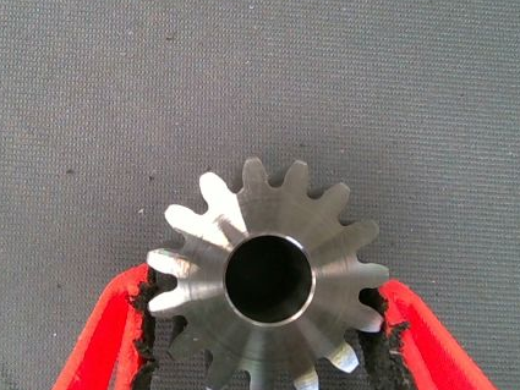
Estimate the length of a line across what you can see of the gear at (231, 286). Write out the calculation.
True span ≈ 3.8 cm
Edges: (150, 301), (364, 263)
Apparent span = √((364 - 150)² + (301 - 263)²) = 217 px
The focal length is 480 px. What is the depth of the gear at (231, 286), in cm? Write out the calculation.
Distance from the camera = focal length · true span / apparent span = 480 · 3.8 / 217 = 8.4 cm
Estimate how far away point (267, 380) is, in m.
0.080
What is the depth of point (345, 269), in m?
0.082
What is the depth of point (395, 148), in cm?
11.8
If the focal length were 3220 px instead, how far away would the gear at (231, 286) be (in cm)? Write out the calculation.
Distance from the camera = focal length · true span / apparent span = 3220 · 3.8 / 217 = 56.4 cm
